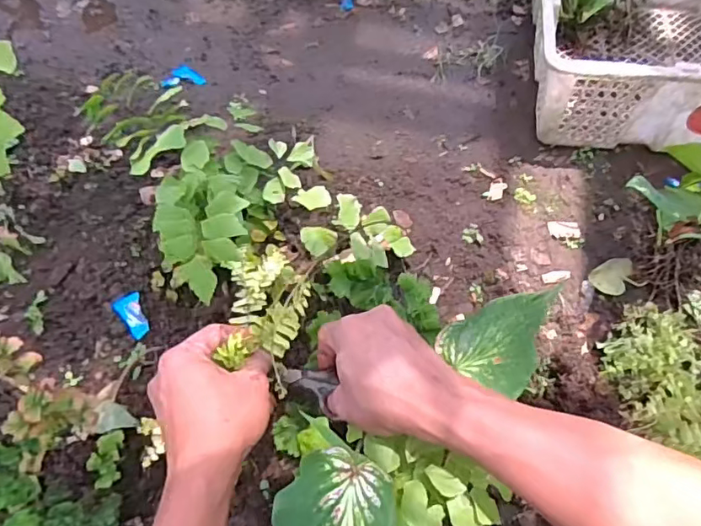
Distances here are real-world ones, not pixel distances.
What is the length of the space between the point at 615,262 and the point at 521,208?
5.01 inches

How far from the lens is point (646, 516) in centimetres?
26.7

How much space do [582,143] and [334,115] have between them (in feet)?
1.109

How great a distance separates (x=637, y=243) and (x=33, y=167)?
2.372 feet

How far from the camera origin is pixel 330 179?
65.5 cm

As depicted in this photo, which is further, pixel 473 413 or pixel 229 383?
pixel 229 383

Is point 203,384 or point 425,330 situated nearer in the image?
point 203,384

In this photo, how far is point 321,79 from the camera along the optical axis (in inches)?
31.81

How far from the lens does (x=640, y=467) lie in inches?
10.94

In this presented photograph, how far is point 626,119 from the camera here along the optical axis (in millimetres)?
635

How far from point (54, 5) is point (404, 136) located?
0.592m

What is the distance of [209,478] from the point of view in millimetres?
361

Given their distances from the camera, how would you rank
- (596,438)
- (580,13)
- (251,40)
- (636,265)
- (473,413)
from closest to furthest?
(596,438)
(473,413)
(636,265)
(580,13)
(251,40)

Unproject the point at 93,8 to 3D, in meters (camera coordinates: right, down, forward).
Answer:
(-0.385, -0.389, 0.899)

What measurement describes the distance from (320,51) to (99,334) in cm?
50.8

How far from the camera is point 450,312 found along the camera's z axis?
550mm

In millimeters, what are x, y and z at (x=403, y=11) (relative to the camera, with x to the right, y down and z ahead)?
(85, -390, 843)

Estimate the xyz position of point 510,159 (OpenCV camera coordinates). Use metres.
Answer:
(0.208, -0.134, 0.682)

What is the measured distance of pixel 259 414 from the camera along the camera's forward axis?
40.2 cm

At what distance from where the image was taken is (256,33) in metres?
0.861

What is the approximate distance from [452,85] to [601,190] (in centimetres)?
26.2

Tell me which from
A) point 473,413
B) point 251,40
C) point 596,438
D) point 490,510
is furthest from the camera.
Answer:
point 251,40

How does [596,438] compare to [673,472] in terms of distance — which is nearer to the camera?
[673,472]
